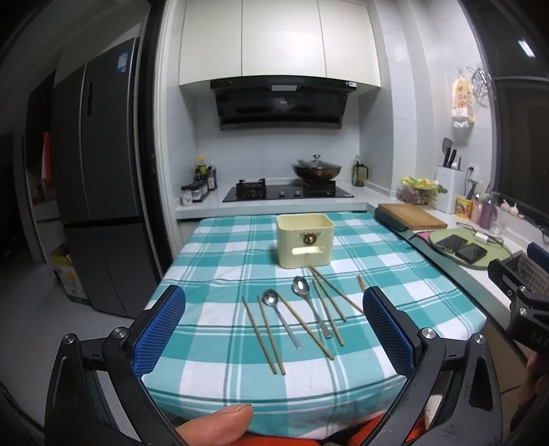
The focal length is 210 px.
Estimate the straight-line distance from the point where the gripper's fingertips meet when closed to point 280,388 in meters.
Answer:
0.258

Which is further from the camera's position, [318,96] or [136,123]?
[318,96]

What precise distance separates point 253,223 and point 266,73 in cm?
85.1

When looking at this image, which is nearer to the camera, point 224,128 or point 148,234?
point 148,234

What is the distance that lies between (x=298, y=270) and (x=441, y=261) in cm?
46.3

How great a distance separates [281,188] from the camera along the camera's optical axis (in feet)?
4.561

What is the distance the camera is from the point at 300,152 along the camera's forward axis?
4.946 ft

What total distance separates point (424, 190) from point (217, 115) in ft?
4.766

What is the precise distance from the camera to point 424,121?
901mm

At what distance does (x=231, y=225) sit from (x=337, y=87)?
3.324 ft

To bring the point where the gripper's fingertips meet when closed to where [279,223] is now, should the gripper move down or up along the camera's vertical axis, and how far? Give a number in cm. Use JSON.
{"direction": "up", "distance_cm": 4.7}

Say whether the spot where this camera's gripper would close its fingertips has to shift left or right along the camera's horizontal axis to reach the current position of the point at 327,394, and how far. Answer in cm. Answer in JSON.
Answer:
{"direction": "right", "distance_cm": 8.6}

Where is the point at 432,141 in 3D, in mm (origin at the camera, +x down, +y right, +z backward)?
(-495, 918, -885)

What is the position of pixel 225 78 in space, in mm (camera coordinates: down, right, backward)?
(-846, -265, -971)

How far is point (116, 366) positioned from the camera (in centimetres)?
4.6

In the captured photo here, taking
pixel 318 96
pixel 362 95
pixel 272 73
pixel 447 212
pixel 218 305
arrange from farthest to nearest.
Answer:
pixel 362 95 → pixel 318 96 → pixel 272 73 → pixel 447 212 → pixel 218 305

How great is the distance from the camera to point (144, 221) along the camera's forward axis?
972 mm

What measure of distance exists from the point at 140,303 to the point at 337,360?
134.6 centimetres

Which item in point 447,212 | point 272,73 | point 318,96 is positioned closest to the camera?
point 447,212

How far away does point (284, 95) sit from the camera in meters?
1.172

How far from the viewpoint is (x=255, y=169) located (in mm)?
1538

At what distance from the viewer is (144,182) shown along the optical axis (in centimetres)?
88.5

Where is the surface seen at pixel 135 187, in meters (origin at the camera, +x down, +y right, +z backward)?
(-0.205, -0.700, -0.905)

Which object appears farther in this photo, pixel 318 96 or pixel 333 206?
pixel 318 96

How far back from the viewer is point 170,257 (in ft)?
3.426

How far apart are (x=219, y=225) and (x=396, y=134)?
111.6cm

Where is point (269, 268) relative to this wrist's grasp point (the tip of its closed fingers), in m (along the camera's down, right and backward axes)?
(0.086, -0.009, -0.482)
